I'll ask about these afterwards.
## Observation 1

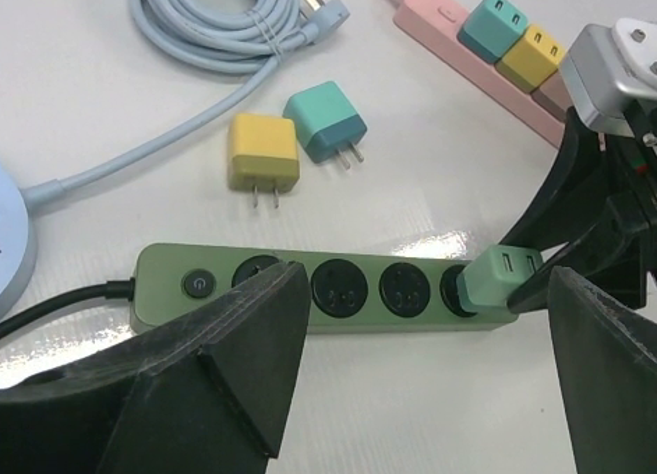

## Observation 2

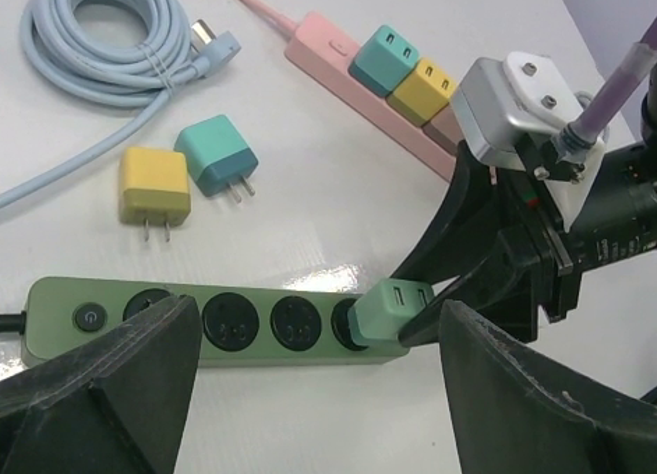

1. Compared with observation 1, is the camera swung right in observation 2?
yes
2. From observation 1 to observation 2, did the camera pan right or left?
right
